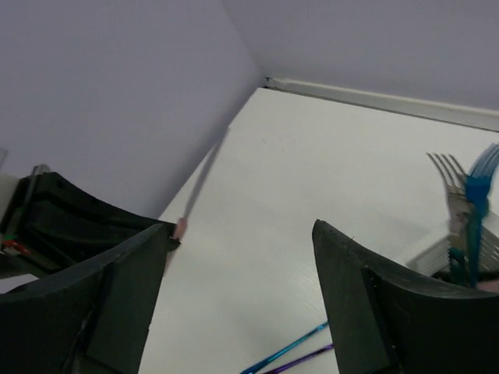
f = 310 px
Prompt: For alignment with the blue fork seen at (479, 181), what lateral step should the arm take? Use a full sentence.
Response: Centering the tool tip on the blue fork seen at (479, 181) calls for a sideways translation of 19.0 centimetres to the right.

